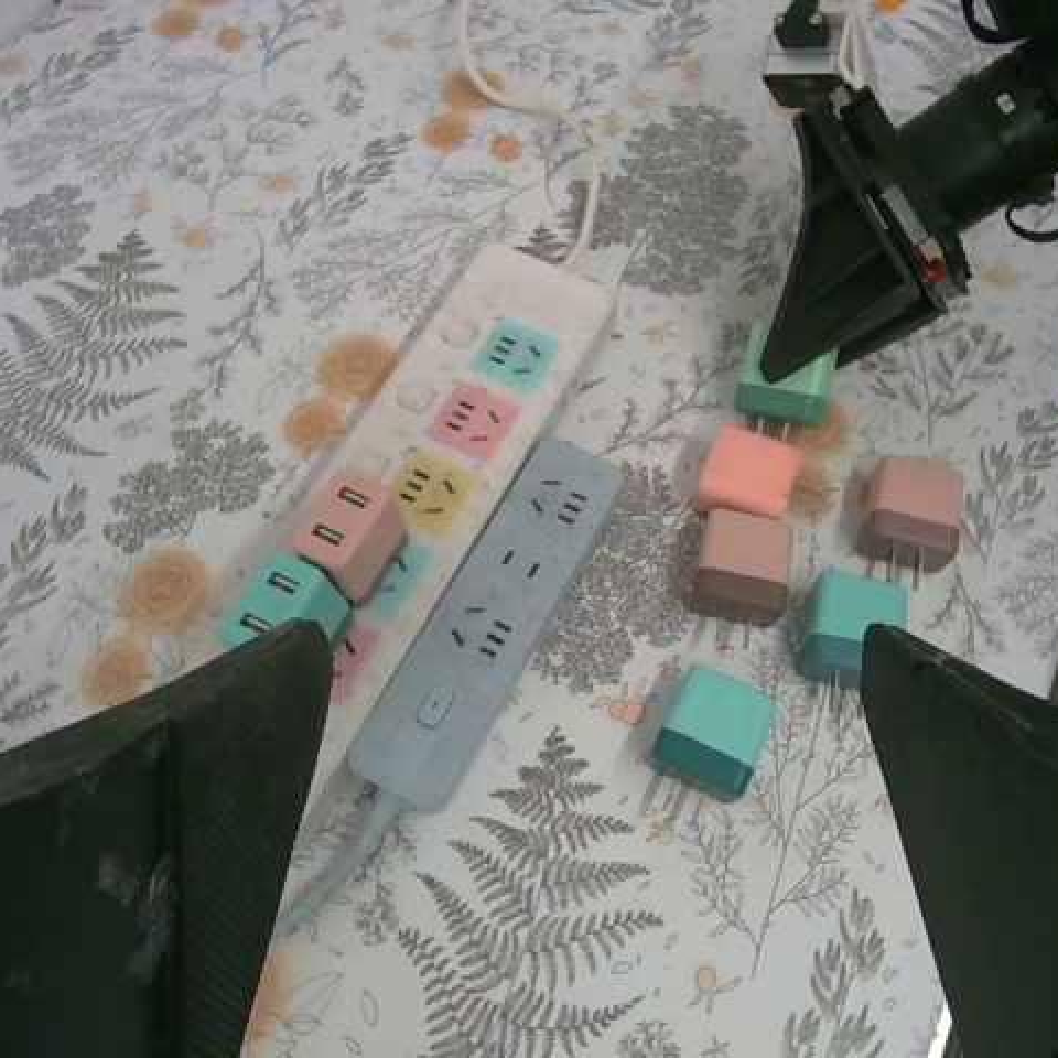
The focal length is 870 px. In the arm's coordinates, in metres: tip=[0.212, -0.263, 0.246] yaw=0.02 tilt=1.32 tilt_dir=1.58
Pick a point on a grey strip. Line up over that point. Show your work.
Grey strip: at (505, 560)
Where the gripper would land: (587, 819)
Gap right in the picture ≈ -0.037 m
Gap up in the picture ≈ 0.106 m
Picture right, in the arm's axes = (cos(yaw), sin(yaw)) = (cos(0.02), sin(0.02)) = (1.000, 0.020)
Picture up, in the arm's axes = (-sin(yaw), cos(yaw)) = (-0.020, 1.000)
Move = gap right × picture right + gap up × picture up = -0.037 × (1.000, 0.020) + 0.106 × (-0.020, 1.000) = (-0.039, 0.105) m
Goal = tip + move = (0.212, -0.263) + (-0.039, 0.105) = (0.173, -0.158) m
Distance to move = √((-0.039)² + 0.105²) = 0.112 m
Already lined up (within 0.02 m)? 0.112 ≥ 0.02, so no
